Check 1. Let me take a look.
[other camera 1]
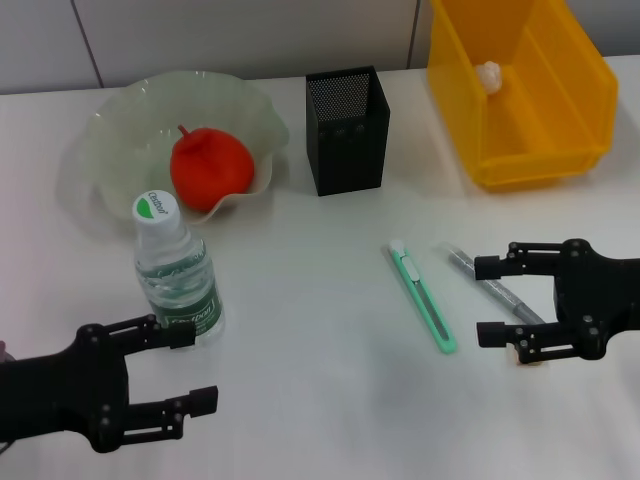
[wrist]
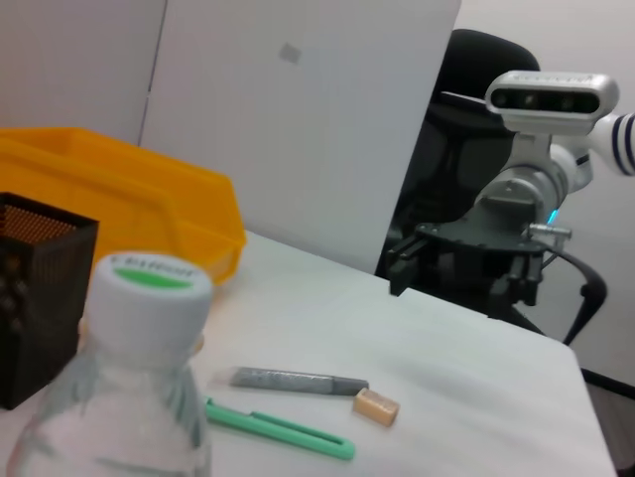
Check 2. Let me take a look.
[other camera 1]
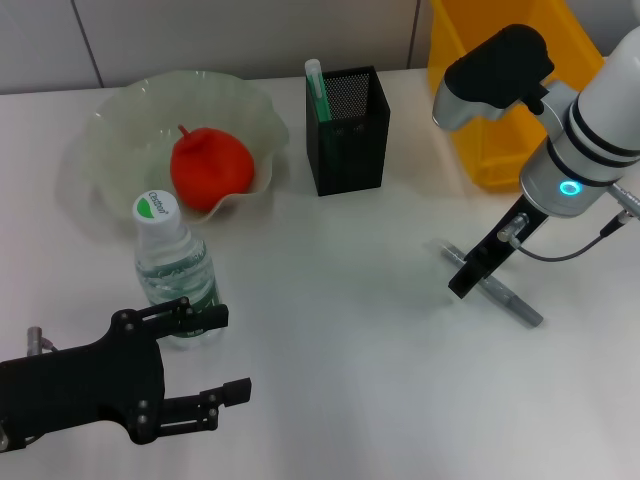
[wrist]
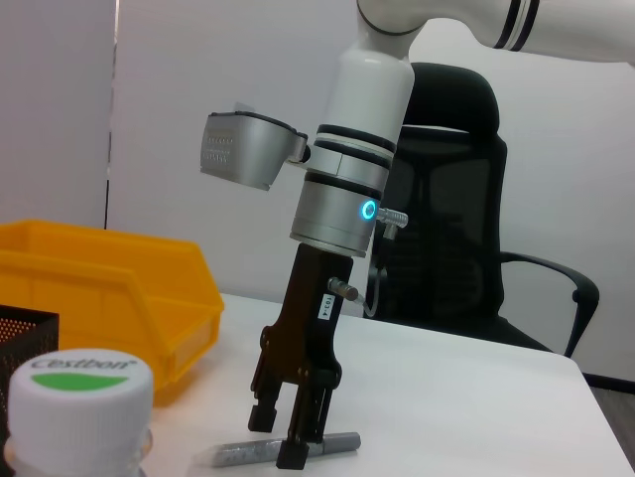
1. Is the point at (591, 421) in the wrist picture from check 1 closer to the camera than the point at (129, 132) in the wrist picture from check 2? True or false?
True.
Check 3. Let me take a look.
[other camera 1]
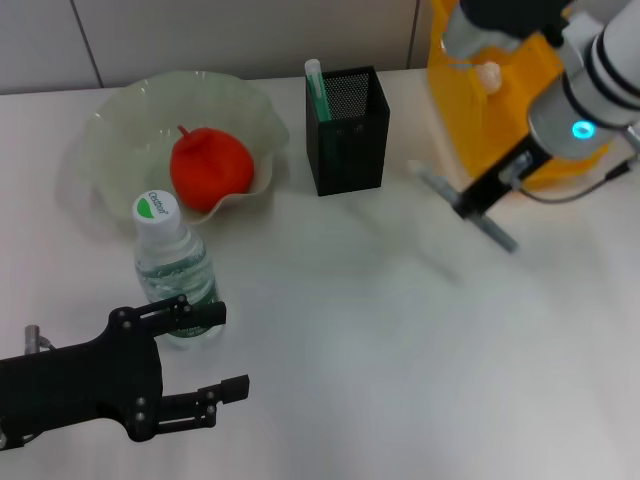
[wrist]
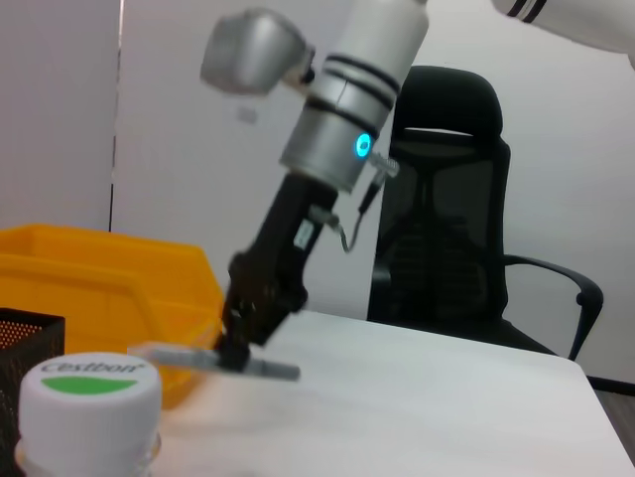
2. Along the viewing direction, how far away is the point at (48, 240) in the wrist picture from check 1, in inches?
Roughly 13.7 inches.
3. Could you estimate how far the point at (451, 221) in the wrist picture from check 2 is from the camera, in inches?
Roughly 72.6 inches.
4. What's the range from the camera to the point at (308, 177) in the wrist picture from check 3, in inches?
Roughly 17.0 inches.
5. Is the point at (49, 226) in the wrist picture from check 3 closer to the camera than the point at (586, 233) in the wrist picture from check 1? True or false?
True.
